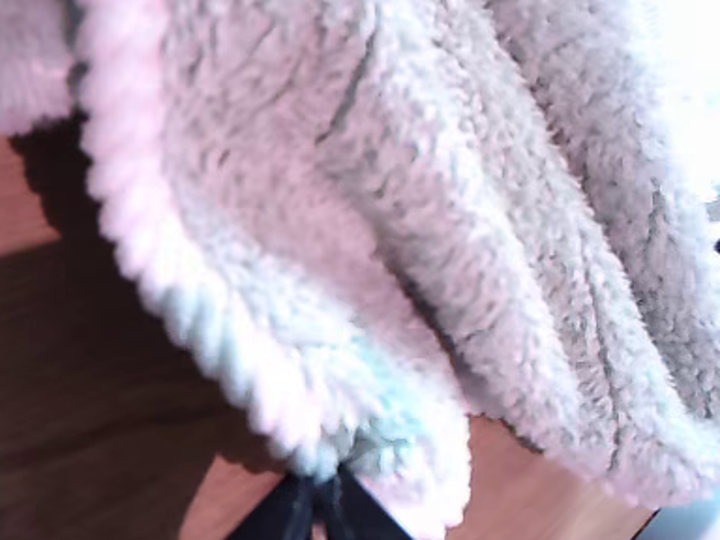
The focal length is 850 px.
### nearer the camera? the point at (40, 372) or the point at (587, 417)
point at (40, 372)

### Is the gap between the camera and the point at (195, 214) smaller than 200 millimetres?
Yes.

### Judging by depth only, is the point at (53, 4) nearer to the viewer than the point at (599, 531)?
Yes.

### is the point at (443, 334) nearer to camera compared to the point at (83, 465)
No.

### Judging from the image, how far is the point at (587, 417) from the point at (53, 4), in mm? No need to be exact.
121

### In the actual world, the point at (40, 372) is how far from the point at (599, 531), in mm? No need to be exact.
184

